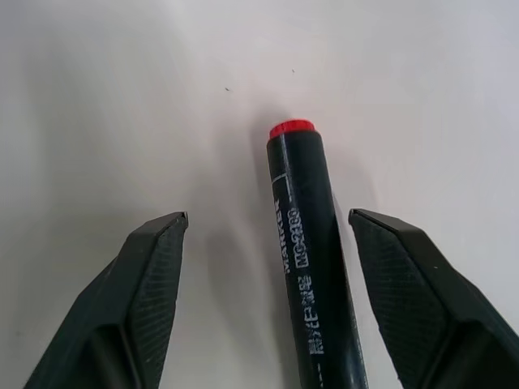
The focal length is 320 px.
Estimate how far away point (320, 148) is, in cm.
10.2
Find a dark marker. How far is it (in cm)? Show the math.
Location: (312, 267)
Edges: (282, 263), (341, 252)
Size in pixels = √((341 - 282)² + (263 - 252)²) = 60 px
Actual size ≈ 1.8 cm
Distance from the camera = focal length · actual size / size in pixels = 320 · 1.8 / 60 = 9.6 cm
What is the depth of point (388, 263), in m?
0.08
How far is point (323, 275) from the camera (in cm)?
9.1
